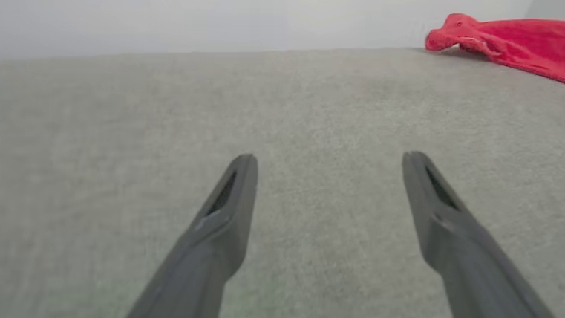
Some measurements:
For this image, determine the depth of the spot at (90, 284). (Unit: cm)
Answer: 15.0 cm.
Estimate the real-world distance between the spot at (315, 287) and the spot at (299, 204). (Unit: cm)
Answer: 4.0 cm.
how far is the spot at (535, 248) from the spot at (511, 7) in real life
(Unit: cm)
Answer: 56.9 cm.
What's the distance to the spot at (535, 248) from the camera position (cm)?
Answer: 16.7 cm.
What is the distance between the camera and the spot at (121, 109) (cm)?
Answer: 22.8 cm.
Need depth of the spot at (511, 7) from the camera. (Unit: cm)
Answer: 56.2 cm.
